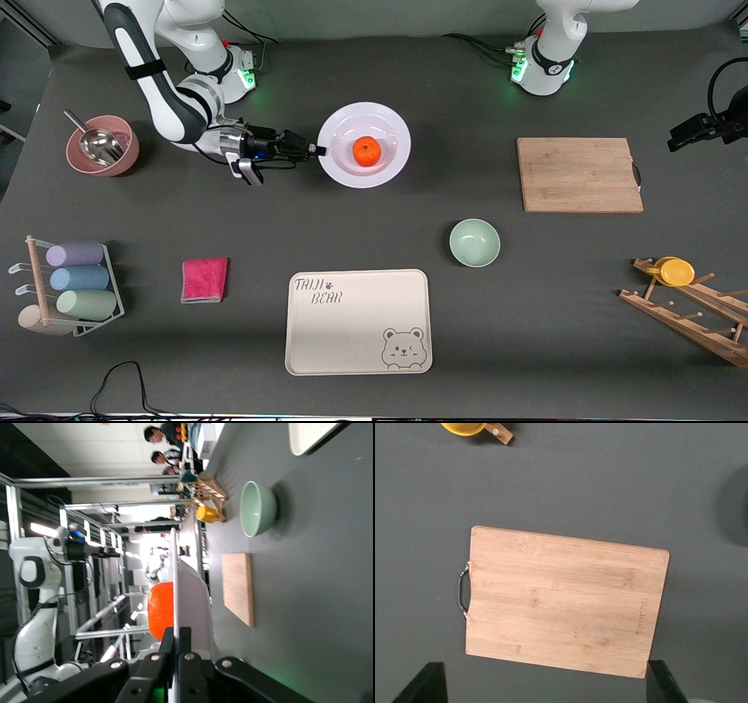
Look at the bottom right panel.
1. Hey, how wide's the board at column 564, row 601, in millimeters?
I'd say 323 mm.
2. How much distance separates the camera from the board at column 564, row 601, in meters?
Estimated at 0.590 m.
